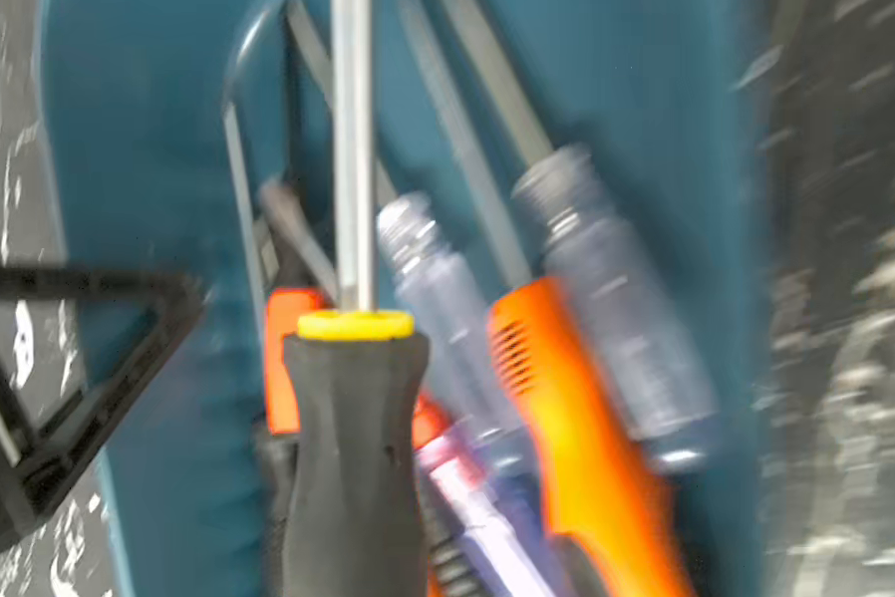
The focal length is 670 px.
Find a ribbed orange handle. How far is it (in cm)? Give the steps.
Position in the image: (603, 497)
Edges: (546, 524), (647, 469)
Span in pixels = sqrt((647 - 546)^2 + (524 - 469)^2) = 115 px
Physical span: about 2.7 cm
Distance from the camera = focal length * physical span / span in pixels = 670 * 2.7 / 115 = 15.7 cm
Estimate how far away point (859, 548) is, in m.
0.159
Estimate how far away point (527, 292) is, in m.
0.164
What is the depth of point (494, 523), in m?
0.176
